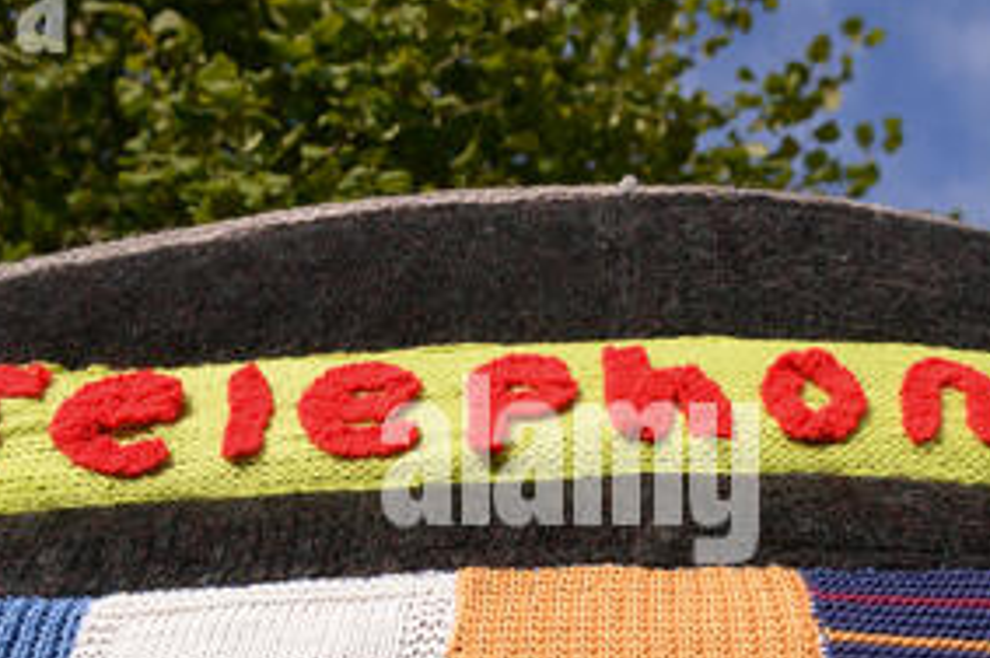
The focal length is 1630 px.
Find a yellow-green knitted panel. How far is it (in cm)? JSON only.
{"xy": [561, 453], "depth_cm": 83.5}
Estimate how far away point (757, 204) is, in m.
0.925
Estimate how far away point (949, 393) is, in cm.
85.9
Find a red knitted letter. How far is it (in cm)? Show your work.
Location: (117, 418)
Endpoints: (61, 449), (180, 393)
Apparent size = sqrt((180 - 61)^2 + (449 - 393)^2) = 132 px
Real size ≈ 6.9 cm
Distance from the camera = focal length * real size / apparent size = 1630 * 6.9 / 132 = 85.2 cm
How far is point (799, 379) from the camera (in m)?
0.855
